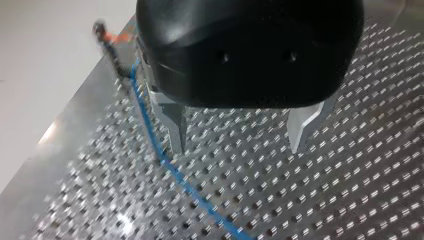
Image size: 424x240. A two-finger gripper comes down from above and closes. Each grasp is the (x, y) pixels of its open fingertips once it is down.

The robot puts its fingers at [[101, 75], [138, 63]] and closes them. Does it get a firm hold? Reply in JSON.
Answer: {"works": true}

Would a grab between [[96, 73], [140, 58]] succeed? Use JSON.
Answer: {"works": true}

